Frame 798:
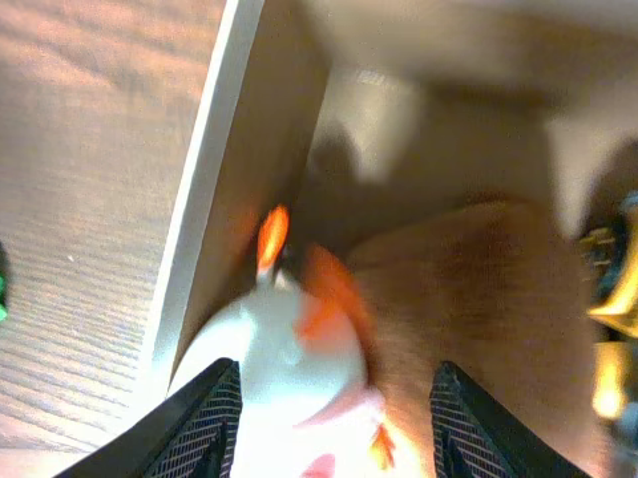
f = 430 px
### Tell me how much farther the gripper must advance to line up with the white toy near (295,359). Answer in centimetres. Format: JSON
{"result_cm": 1.4}

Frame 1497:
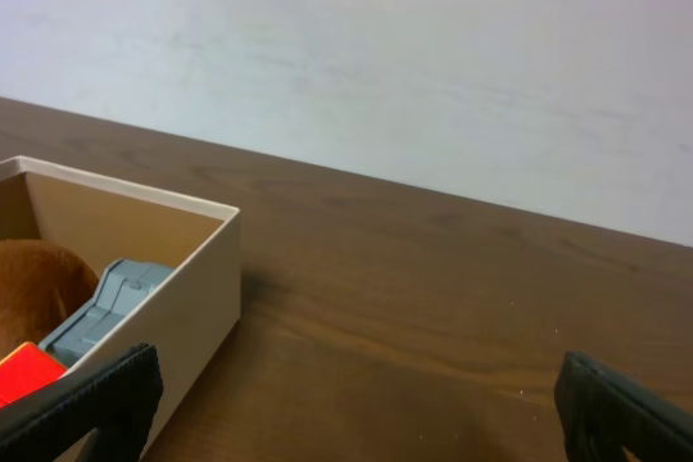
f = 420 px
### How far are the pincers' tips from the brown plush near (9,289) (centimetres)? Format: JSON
{"result_cm": 22.2}

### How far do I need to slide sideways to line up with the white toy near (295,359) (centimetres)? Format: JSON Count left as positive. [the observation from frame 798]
{"left_cm": 0.9}

